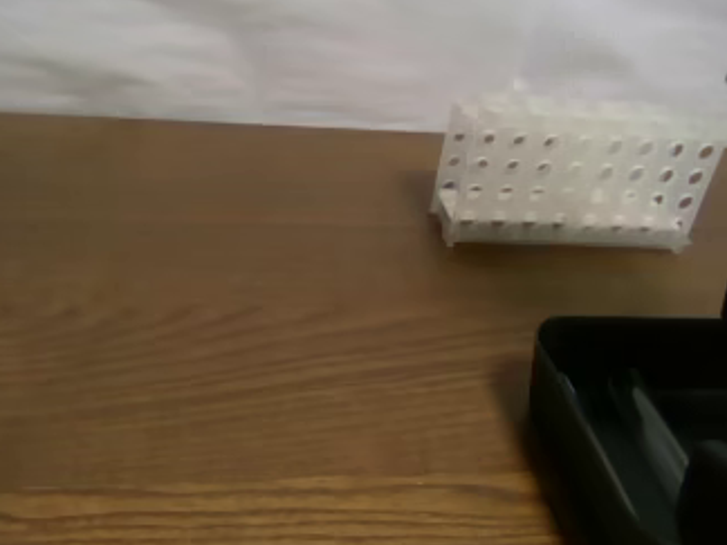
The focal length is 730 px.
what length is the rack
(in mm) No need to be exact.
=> 189mm
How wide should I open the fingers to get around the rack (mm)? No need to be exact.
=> 98mm
